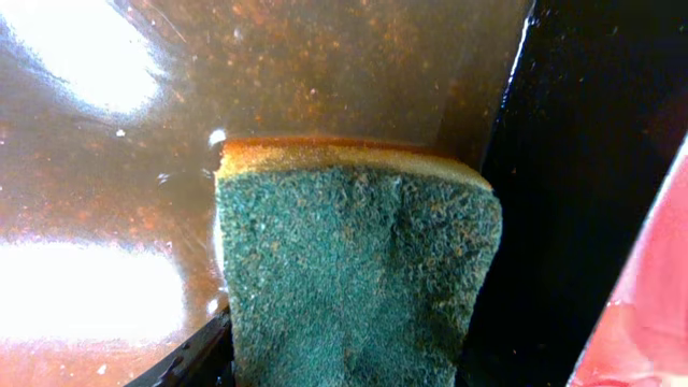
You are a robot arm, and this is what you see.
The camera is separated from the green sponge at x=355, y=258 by 6.7 centimetres.
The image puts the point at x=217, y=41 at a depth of 7.6 centimetres.
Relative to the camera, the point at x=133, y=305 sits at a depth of 9.1 centimetres.
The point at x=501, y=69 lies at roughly 8.7 centimetres from the camera.
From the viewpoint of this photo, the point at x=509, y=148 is 8.3 centimetres away.
